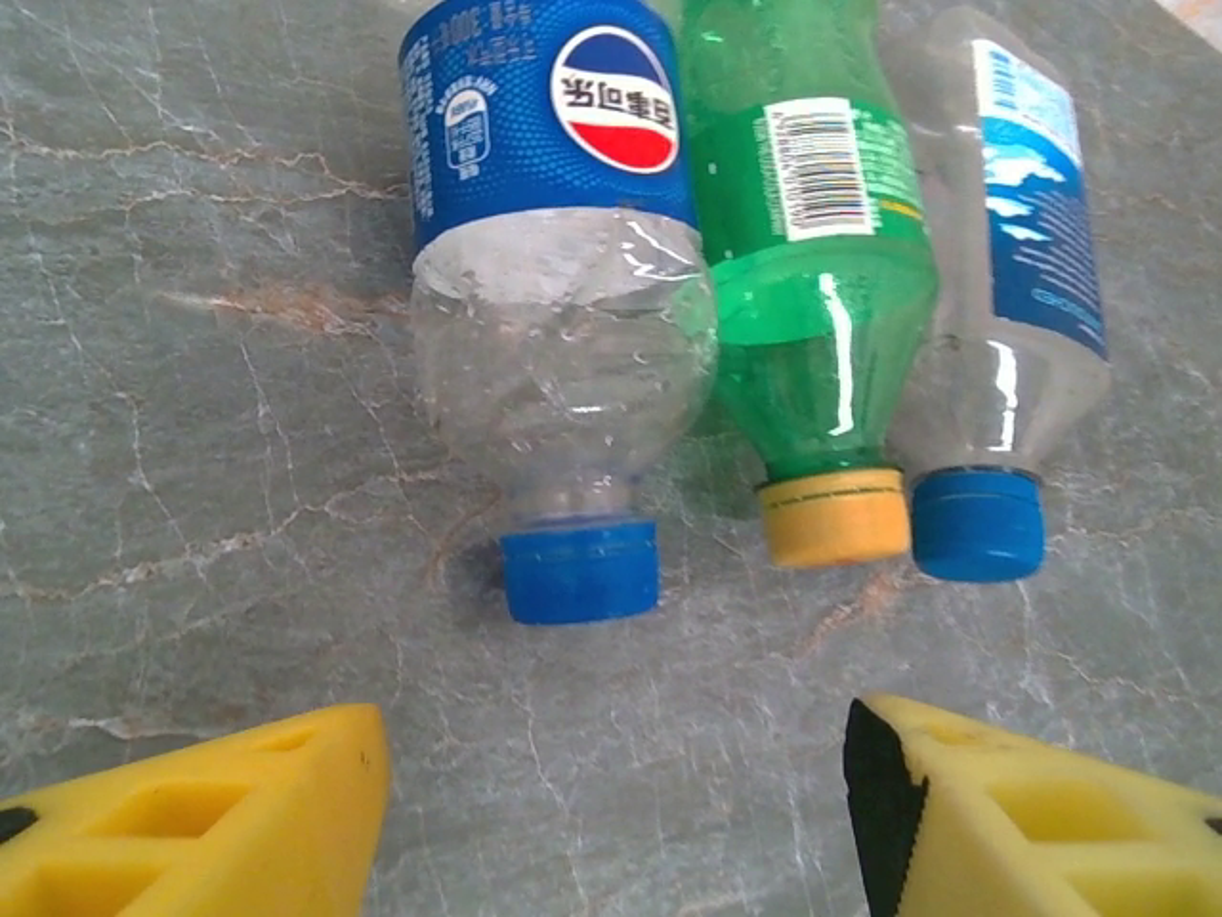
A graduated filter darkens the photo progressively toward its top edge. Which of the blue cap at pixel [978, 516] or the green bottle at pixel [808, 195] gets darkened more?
the green bottle
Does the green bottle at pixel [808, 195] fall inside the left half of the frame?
no
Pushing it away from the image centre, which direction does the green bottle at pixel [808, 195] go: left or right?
right
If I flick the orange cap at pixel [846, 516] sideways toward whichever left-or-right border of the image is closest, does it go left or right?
right
